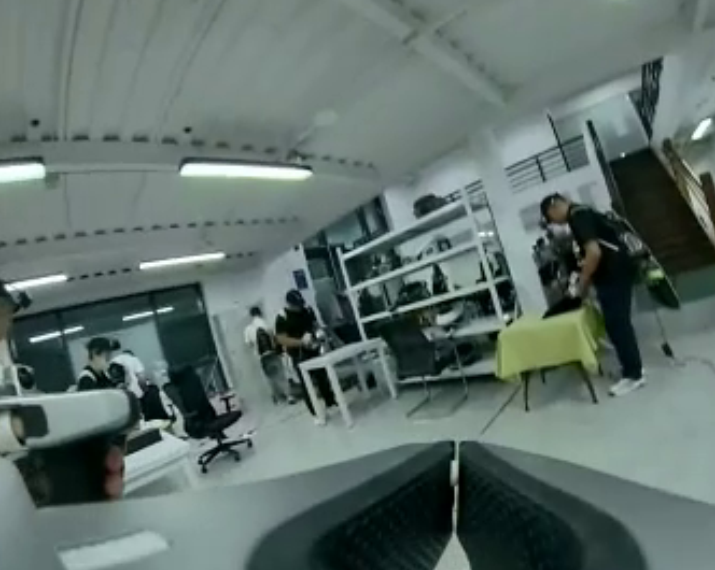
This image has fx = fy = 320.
Find the yellow-green table. Give the pixel, then the depth in m.
(554,343), 1.07 m
What distance is the spot at (216,250) from the camera at?
Somewhere near 2.93 m.
